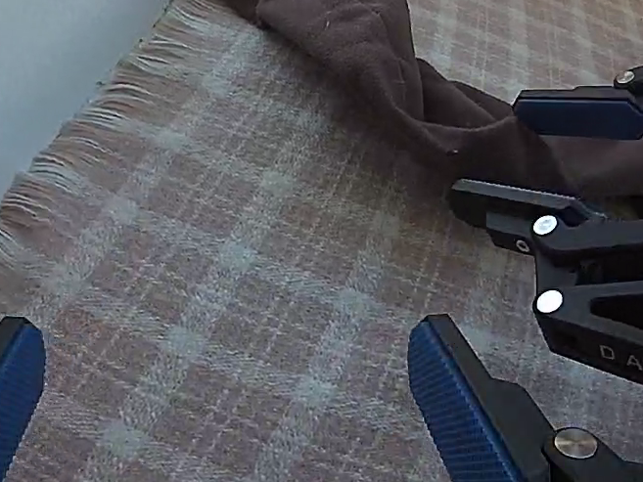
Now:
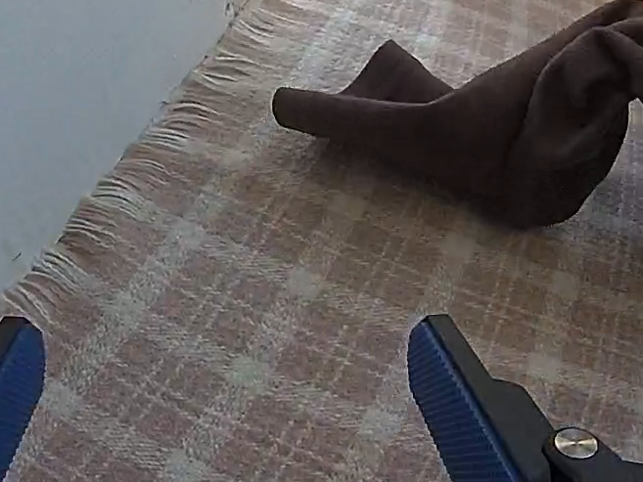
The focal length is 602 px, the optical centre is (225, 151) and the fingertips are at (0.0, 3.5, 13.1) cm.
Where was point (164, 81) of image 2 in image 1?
[101, 63]
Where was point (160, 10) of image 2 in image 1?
out of view
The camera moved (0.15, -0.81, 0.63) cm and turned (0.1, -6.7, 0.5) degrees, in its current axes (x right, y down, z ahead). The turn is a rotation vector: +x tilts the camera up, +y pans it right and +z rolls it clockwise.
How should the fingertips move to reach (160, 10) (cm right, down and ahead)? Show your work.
Match in image 1: out of view, so can't triangulate
Estimated depth ≈ 23.8 cm
Right of the camera ≈ -2.7 cm
Down from the camera ≈ -5.7 cm
From the fingertips = (right, down, depth) − fingertips = (-2.7, -5.7, 23.8) − (0.0, 3.5, 13.1) = (-2.7, -9.2, 10.7) cm
If I closed now, would that point be between the fingertips? no
